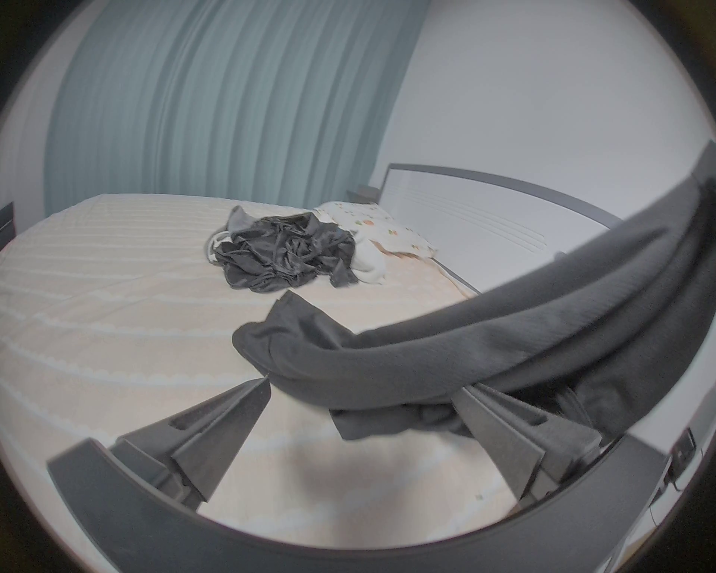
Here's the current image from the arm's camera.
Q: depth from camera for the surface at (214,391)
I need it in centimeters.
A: Around 16.9 centimeters.
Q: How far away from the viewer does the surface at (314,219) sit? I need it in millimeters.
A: It's 454 millimeters away.
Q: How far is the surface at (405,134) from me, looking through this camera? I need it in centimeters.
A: The camera is 110.7 centimeters from the surface at (405,134).
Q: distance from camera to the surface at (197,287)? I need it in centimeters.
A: I'd estimate 29.4 centimeters.
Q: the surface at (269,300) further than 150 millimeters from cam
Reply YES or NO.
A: YES.
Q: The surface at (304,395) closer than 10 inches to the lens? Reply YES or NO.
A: YES.
